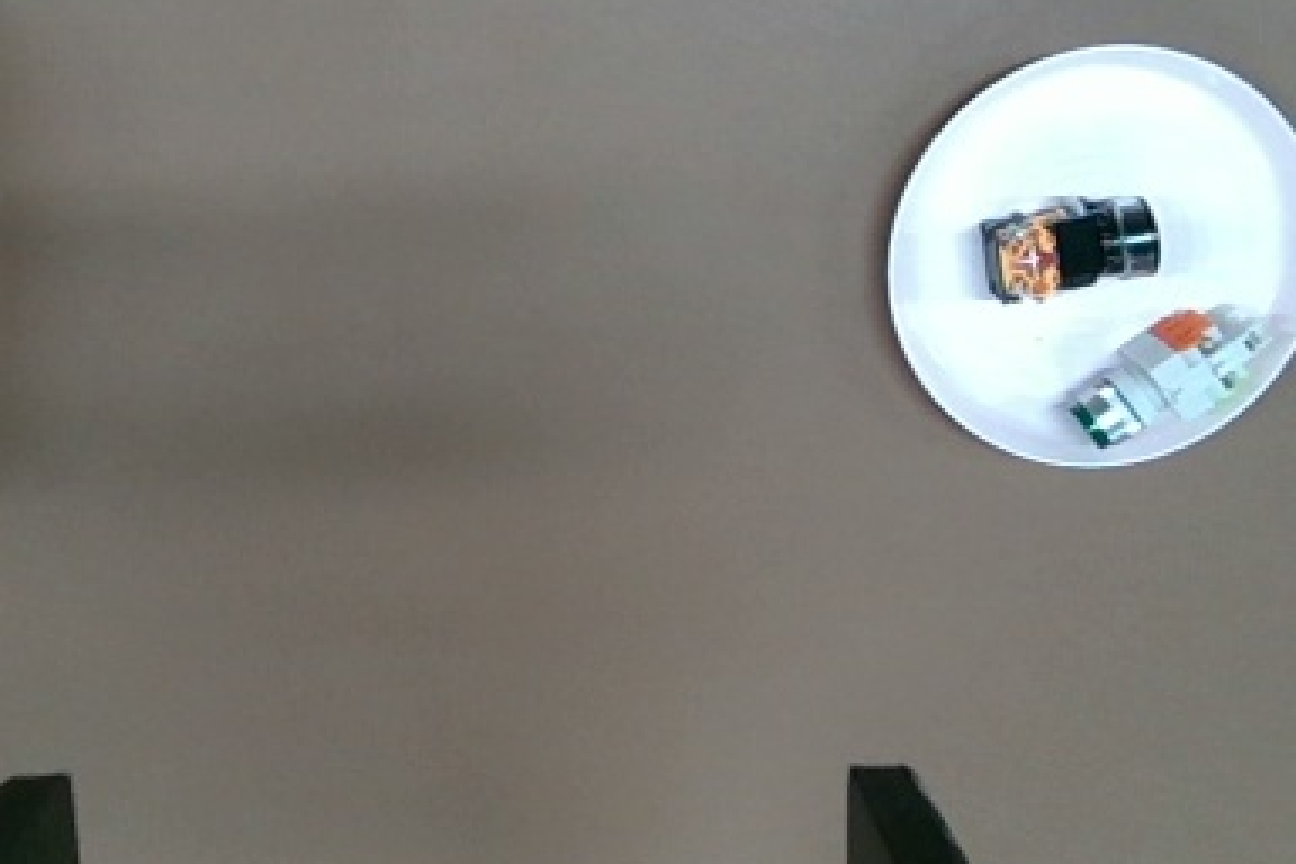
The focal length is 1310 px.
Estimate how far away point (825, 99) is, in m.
0.566
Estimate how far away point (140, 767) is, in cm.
66.0
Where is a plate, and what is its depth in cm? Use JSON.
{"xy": [1115, 119], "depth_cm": 55.3}
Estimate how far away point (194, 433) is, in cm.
61.7
